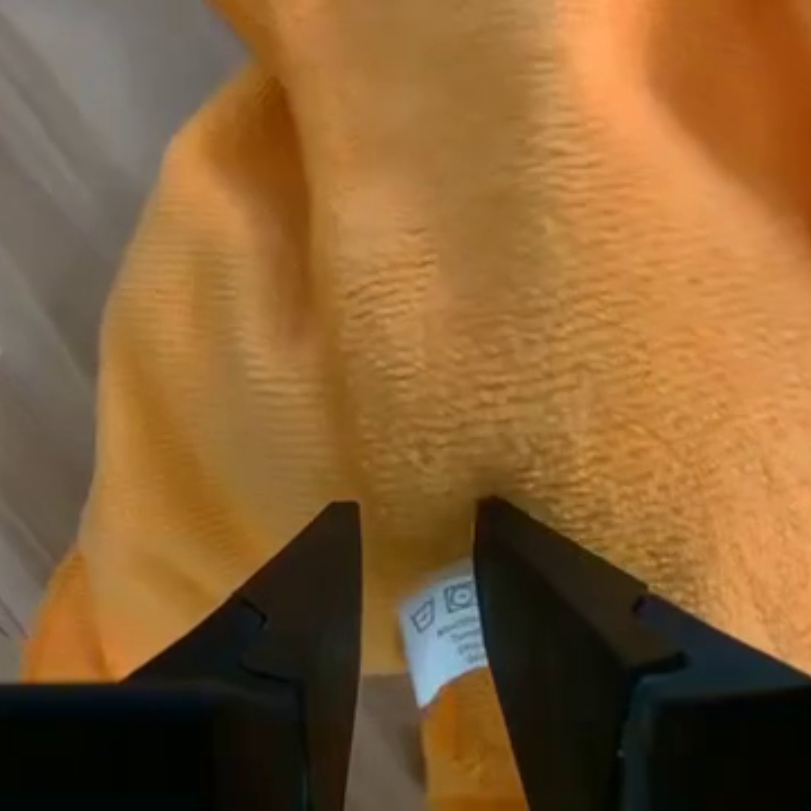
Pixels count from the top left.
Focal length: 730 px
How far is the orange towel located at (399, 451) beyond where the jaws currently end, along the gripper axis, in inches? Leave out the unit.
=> 0.3
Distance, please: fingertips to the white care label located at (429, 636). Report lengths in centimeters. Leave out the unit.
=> 1.9
